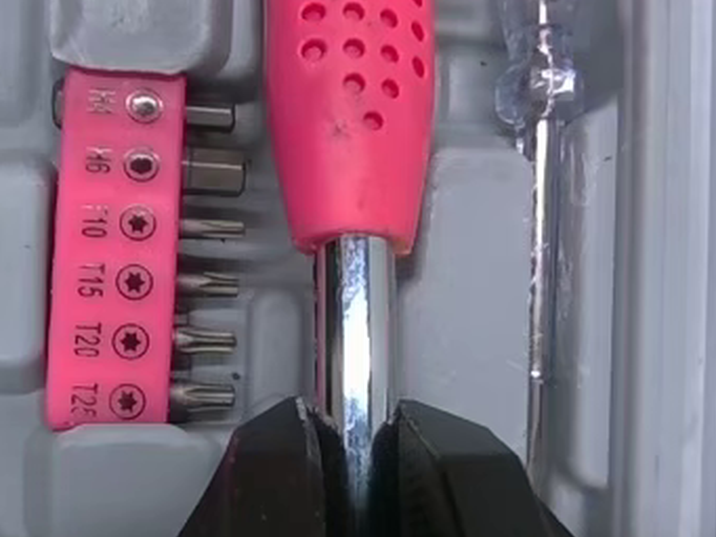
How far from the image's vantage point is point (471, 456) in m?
0.078

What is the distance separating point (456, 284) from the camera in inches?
4.59

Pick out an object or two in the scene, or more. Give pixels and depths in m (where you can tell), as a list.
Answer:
- pink bit holder (106, 261): 0.107 m
- pink-handled hammer (345, 38): 0.105 m
- clear screwdriver (536, 84)

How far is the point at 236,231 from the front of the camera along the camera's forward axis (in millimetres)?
113

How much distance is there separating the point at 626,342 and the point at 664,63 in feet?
0.130

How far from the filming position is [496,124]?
0.410 feet

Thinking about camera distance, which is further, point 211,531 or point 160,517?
point 160,517

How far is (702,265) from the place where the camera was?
0.398 feet

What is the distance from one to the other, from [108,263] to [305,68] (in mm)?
36

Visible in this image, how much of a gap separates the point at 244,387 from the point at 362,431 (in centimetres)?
2.1

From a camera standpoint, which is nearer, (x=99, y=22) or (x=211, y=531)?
(x=211, y=531)

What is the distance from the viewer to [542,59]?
12.7cm

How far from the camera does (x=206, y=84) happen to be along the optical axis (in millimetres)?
114

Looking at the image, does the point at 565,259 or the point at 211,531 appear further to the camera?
the point at 565,259

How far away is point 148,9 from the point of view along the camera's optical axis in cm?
11.1

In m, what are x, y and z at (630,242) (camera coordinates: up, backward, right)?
(0.003, -0.119, 0.038)

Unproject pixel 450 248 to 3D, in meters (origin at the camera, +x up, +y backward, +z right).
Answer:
(0.002, -0.117, 0.013)
